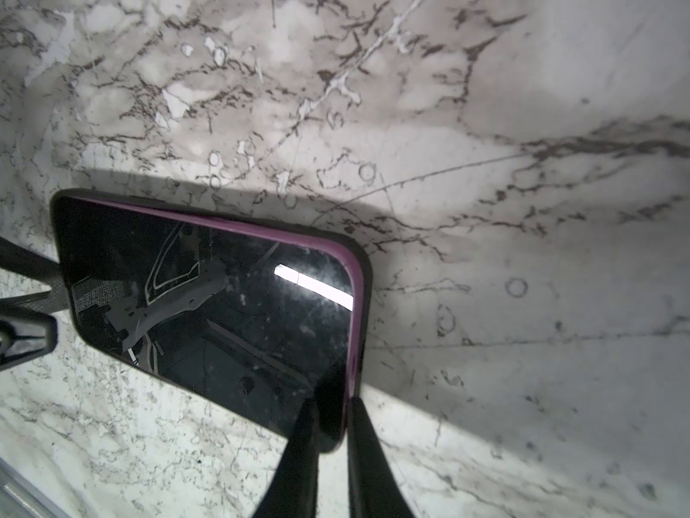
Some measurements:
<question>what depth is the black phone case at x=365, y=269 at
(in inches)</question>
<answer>approx. 3.5 in</answer>
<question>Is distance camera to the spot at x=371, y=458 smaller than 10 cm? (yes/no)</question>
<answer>yes</answer>
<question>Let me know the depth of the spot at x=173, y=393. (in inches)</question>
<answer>approx. 5.8 in</answer>
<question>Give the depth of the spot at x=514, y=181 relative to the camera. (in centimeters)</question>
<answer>approx. 7.8 cm</answer>
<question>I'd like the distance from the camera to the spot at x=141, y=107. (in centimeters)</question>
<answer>approx. 11.1 cm</answer>
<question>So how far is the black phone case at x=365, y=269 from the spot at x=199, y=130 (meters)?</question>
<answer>approx. 0.079 m</answer>
